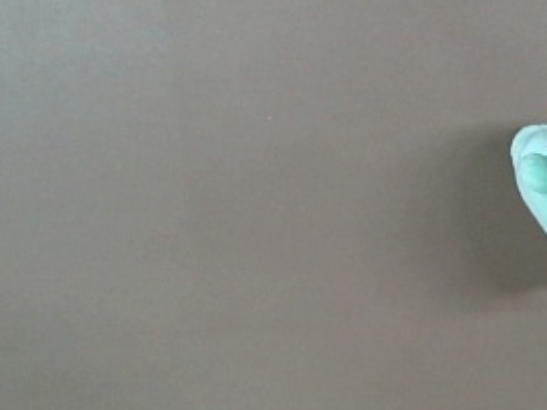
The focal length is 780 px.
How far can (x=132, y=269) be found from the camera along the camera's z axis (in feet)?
2.101

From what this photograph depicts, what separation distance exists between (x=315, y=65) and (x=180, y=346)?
0.810ft

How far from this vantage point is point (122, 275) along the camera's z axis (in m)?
0.643

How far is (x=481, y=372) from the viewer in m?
0.606

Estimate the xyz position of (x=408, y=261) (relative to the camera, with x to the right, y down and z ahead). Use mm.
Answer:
(105, 44, 602)

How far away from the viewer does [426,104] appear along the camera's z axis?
1.902 ft

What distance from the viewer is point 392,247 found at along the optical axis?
602 mm

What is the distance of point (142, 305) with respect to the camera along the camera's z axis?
2.113 ft

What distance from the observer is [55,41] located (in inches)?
24.45

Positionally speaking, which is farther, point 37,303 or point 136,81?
point 37,303

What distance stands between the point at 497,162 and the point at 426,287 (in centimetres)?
11.2

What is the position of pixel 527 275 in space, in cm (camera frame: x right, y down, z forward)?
(19.7, 5.5, 58.7)

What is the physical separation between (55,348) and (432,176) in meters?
0.331

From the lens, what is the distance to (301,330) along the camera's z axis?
24.61 inches

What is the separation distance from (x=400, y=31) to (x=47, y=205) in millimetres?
307

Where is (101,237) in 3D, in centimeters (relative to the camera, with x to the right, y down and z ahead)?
(-13.2, 2.4, 64.0)

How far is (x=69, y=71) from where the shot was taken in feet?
2.044

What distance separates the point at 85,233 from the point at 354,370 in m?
0.237

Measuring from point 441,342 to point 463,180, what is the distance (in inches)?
5.08
